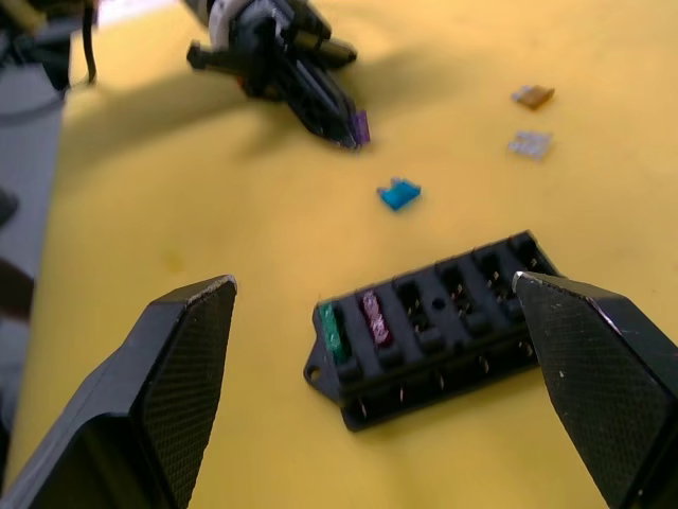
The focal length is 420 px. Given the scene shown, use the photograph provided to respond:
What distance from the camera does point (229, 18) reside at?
0.264 m

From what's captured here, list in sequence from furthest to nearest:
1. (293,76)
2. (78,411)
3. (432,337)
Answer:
(293,76)
(432,337)
(78,411)

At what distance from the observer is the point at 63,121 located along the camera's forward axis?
1.122 ft

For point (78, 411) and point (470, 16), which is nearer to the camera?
point (78, 411)

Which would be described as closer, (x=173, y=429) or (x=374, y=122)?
(x=173, y=429)

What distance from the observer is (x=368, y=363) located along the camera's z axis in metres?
0.156

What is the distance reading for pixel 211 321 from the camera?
8.6 centimetres

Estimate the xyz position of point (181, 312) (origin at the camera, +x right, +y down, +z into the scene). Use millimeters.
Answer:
(-28, 11, 73)

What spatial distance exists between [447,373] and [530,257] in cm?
6.2

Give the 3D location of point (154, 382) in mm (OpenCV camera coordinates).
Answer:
(-28, 20, 61)

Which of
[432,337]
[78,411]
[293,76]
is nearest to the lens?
[78,411]

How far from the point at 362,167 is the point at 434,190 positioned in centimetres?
4.8

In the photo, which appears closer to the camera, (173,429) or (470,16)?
(173,429)

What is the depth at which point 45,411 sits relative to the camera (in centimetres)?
19.4

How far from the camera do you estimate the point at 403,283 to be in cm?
17.2

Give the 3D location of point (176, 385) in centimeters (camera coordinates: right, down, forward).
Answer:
(-2.7, 2.2, 6.7)

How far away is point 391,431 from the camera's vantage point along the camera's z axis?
167 mm

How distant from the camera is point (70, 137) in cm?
32.7

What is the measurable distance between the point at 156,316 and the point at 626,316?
8.2 cm

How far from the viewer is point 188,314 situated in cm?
7.4

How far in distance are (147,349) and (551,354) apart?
8.1cm

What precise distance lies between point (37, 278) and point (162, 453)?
24.4cm
